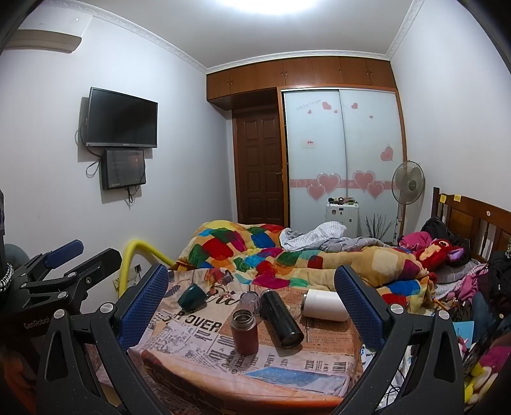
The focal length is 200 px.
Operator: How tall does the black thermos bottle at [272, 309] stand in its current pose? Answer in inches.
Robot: 2.5 inches.
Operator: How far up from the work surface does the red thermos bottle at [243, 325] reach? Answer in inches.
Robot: 4.9 inches.
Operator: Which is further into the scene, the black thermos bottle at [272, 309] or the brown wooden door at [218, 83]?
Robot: The brown wooden door.
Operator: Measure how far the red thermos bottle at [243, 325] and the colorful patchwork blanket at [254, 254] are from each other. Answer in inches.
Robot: 31.6 inches.
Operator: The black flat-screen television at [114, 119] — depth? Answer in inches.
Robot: 43.3 inches.
